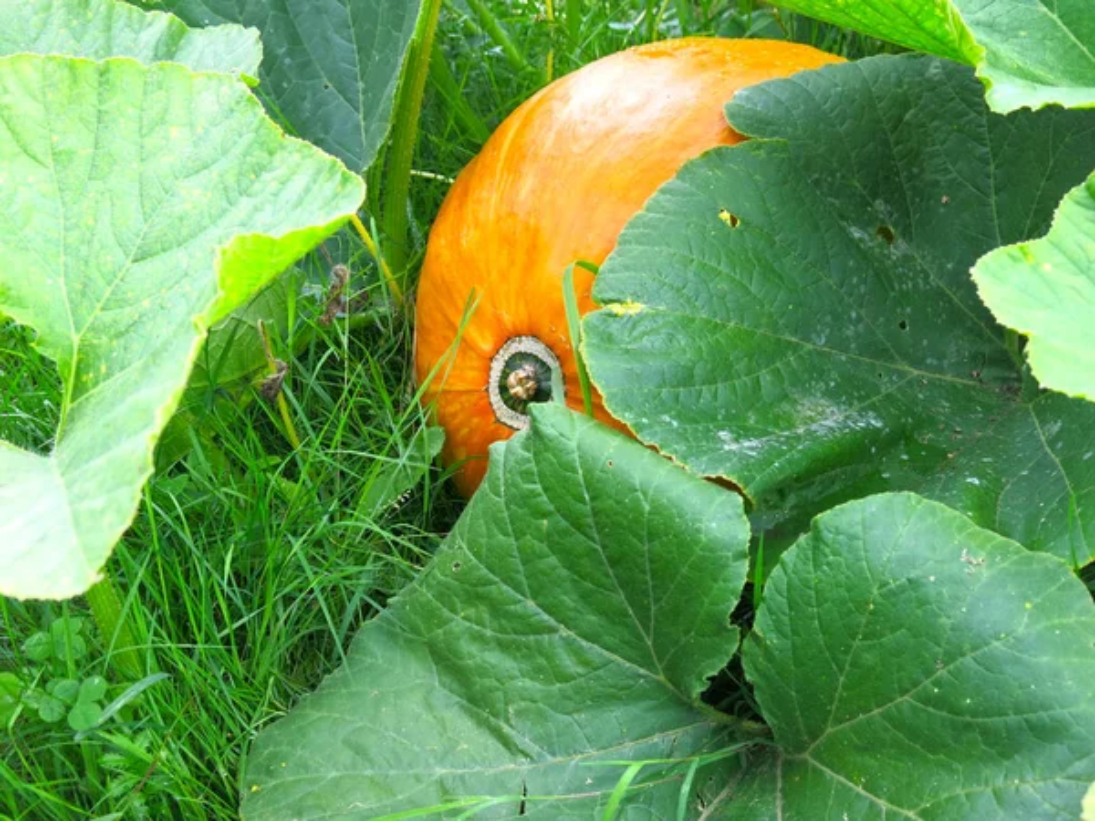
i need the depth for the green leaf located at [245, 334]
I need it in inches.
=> ~51.0 inches
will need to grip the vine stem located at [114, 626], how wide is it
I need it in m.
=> ~0.018 meters
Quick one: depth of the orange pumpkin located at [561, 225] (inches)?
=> ~49.1 inches
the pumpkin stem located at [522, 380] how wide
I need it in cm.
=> ~4.8 centimeters
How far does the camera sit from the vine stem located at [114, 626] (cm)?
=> ~114.8 centimeters
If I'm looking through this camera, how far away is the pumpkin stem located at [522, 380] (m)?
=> ~1.270 meters
